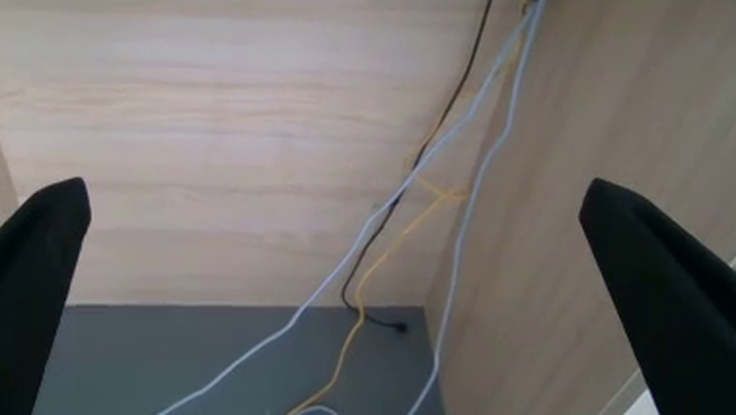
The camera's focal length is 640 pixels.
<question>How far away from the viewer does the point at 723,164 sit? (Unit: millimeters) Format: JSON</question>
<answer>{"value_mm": 551}</answer>
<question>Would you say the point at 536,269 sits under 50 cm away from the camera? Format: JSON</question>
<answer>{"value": false}</answer>
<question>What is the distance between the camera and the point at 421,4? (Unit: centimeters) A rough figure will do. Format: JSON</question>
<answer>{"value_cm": 83}</answer>
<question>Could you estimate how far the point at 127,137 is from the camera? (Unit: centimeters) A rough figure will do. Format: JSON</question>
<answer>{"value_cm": 90}</answer>
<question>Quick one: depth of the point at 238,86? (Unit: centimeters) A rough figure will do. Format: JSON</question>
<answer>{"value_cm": 87}</answer>
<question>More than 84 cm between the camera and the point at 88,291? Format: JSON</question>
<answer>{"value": true}</answer>
